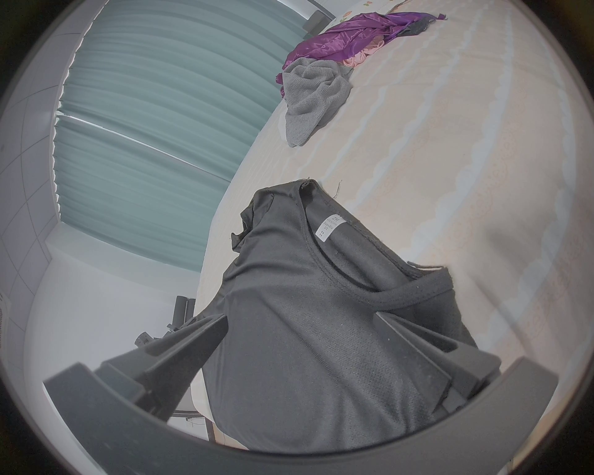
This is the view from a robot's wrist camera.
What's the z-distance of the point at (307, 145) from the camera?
around 29.7 centimeters
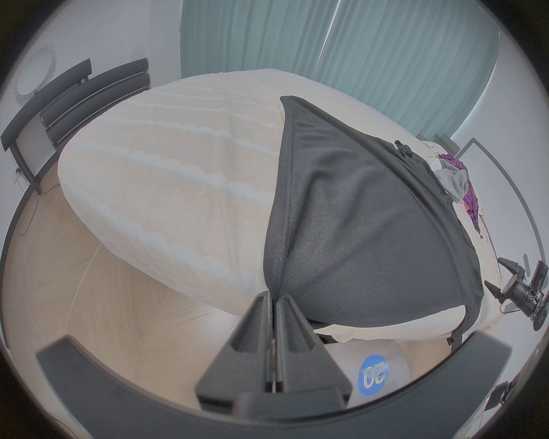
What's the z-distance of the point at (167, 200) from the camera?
around 11.4 centimeters
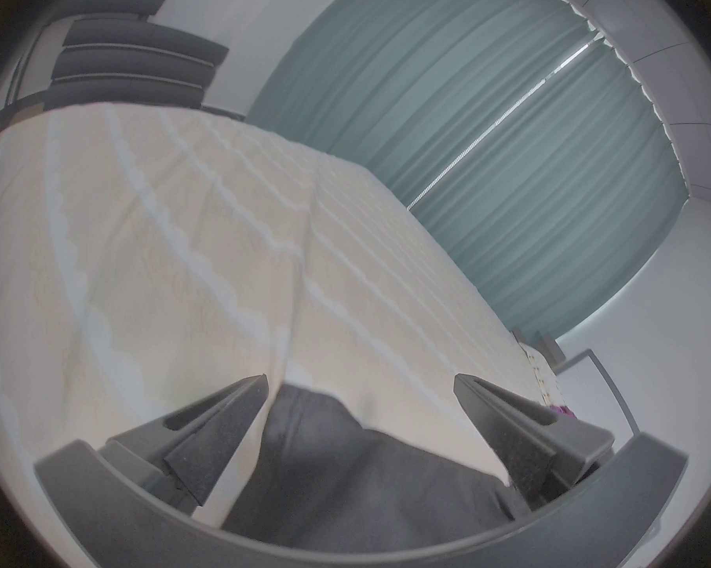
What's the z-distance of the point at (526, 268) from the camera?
around 118.2 centimeters
